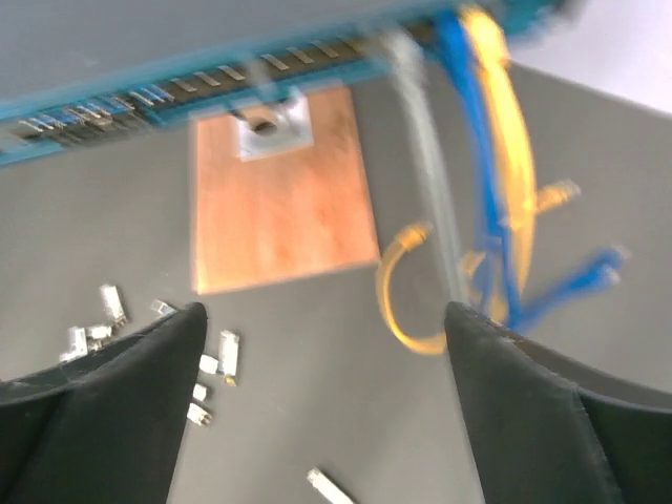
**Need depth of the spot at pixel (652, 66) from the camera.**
Approximately 46.2 centimeters

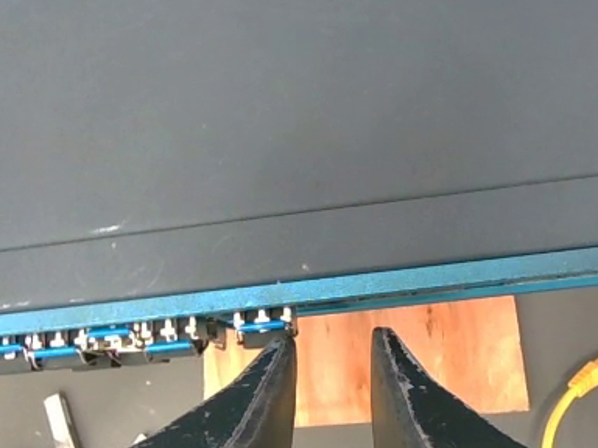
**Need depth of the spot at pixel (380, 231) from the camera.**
Approximately 13.7 centimeters

